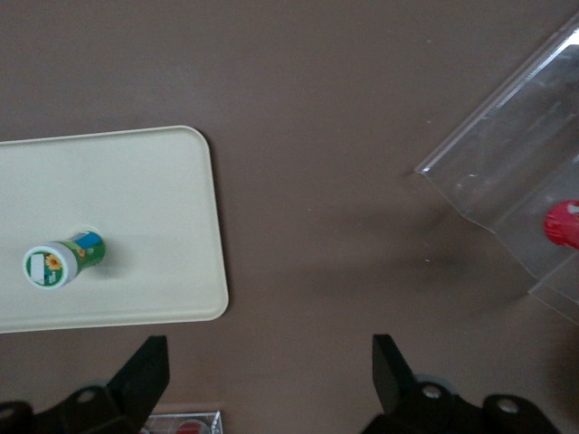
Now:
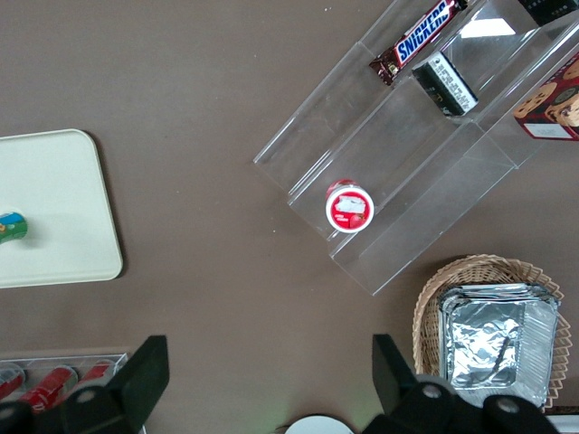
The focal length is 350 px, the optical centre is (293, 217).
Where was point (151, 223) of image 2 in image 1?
[270, 249]
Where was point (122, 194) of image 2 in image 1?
[236, 211]
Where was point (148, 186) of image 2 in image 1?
[272, 202]
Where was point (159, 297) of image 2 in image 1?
[271, 341]
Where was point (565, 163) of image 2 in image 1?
out of view
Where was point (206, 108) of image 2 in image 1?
[359, 103]
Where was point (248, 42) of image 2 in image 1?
[422, 22]
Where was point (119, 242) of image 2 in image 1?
[226, 272]
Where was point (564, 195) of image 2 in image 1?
out of view
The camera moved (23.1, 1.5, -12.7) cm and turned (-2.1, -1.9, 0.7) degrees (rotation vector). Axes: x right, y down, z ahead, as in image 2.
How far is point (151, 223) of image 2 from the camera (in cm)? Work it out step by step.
In image 1: (270, 249)
Lens distortion: small
Without the rotation = (270, 249) rotated by (2.1, 1.9, -0.7) degrees = (282, 236)
Shift in x = 282 - 151 = 131 px
Pixels from centre = 282 - 293 = -11 px
Depth = (focal length · move right - pixels from centre · move ahead) / shift = (350 · 23.1 - (-11) · (-12.7)) / 131 = (8085 - 139.7) / 131 = 7945.3 / 131 = 60.7 cm
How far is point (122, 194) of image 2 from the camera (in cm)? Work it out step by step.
In image 1: (236, 211)
Lens distortion: small
Without the rotation = (236, 211) rotated by (2.1, 1.9, -0.7) degrees = (248, 199)
Shift in x = 248 - 122 = 126 px
Pixels from centre = 248 - 293 = -45 px
Depth = (focal length · move right - pixels from centre · move ahead) / shift = (350 · 23.1 - (-45) · (-12.7)) / 126 = (8085 - 571.5) / 126 = 7513.5 / 126 = 59.6 cm
